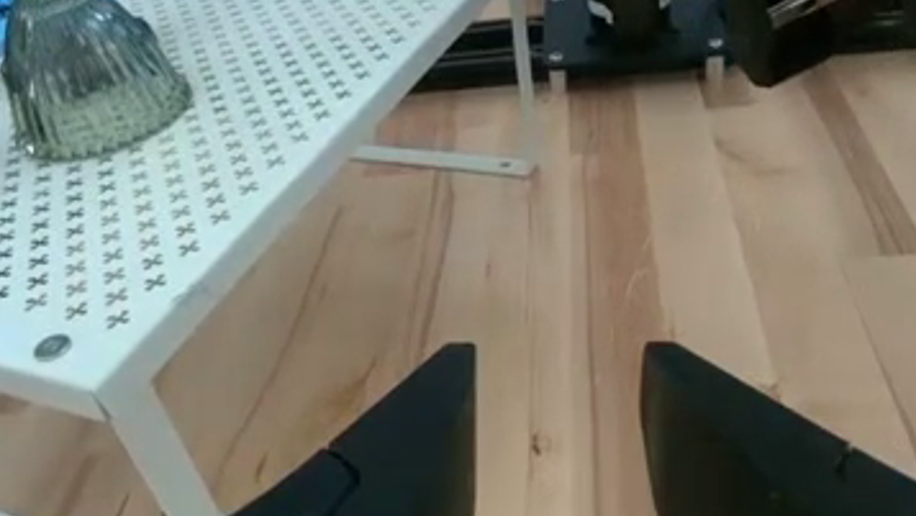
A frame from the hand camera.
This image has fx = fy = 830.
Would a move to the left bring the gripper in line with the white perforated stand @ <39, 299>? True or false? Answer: True.
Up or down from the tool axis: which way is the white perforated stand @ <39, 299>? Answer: Down.
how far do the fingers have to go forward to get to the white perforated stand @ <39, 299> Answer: 12.4 centimetres.
